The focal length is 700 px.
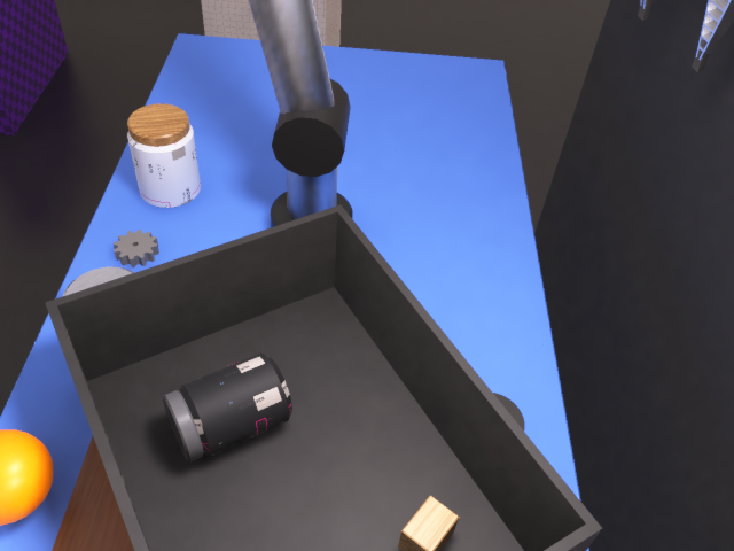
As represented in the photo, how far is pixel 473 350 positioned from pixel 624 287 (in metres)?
0.332

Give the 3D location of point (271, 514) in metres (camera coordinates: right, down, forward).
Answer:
(-0.085, 0.213, 0.627)

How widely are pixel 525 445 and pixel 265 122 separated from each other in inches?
26.10

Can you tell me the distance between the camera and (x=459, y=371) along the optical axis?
613mm

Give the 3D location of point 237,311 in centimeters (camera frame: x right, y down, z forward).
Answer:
(-13.9, 3.9, 75.9)

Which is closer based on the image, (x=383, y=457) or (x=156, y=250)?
(x=383, y=457)

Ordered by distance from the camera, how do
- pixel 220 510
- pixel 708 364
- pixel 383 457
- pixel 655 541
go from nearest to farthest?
pixel 220 510 → pixel 383 457 → pixel 708 364 → pixel 655 541

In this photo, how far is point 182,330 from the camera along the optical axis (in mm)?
733

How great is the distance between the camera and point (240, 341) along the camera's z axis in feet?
2.483

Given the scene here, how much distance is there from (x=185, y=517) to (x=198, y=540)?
0.083ft

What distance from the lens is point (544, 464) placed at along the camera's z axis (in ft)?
1.797

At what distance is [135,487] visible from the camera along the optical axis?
63.7 cm

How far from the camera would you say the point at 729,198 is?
2.363 feet

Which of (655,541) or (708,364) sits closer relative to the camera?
(708,364)

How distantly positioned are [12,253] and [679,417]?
1833 mm

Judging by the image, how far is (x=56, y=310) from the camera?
0.622m

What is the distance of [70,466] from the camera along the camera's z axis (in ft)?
2.134

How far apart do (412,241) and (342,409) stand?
10.40 inches

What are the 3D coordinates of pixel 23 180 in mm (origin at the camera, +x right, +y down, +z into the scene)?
(-1079, -297, 2215)

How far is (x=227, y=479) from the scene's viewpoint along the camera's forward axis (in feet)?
2.126

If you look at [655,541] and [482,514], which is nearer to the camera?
[482,514]

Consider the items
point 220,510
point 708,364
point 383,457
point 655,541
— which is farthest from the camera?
point 655,541

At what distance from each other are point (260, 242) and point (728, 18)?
1.527 feet
